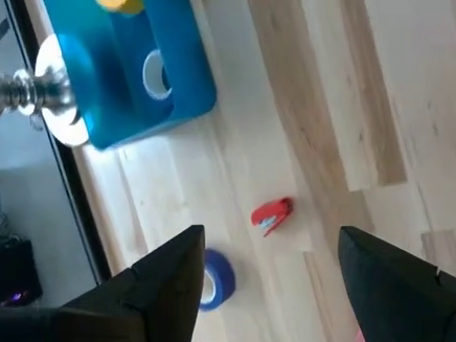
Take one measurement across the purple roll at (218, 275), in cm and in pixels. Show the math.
True size ~ 5.6 cm
Endpoints: (216, 308), (221, 253)
Size in the image = sqrt((221 - 216)**2 + (308 - 253)**2) = 55 px
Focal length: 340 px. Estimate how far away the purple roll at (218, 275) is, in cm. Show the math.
Depth = focal length * true size / size in the image = 340 * 5.6 / 55 = 34.6 cm
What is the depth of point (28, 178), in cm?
240.8
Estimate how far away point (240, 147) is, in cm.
32.1
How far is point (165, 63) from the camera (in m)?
0.26
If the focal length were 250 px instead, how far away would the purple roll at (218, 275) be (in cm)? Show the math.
Depth = focal length * true size / size in the image = 250 * 5.6 / 55 = 25.5 cm
